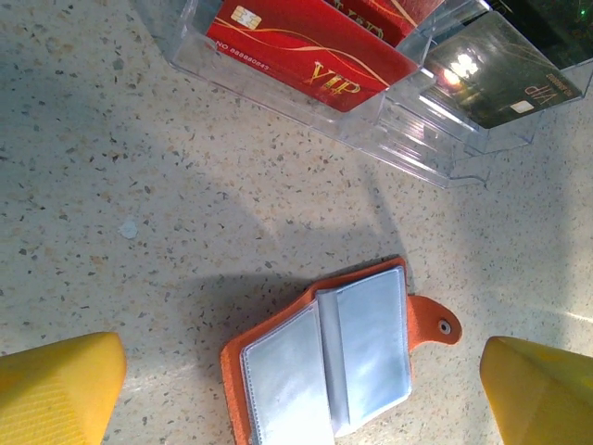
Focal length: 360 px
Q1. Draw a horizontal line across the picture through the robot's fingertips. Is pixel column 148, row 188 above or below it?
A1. Pixel column 148, row 188 appears above the robot's fingertips in the picture.

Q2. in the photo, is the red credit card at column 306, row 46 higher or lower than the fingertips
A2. In the photo, the red credit card at column 306, row 46 appears higher than the fingertips.

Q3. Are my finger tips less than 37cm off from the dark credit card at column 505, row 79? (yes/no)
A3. yes

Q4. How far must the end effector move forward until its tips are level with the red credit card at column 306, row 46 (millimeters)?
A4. 110mm.

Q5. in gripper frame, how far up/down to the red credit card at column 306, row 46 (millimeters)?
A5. Move 70mm up.

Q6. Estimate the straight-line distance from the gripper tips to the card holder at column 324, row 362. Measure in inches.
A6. I estimate 5.0in.

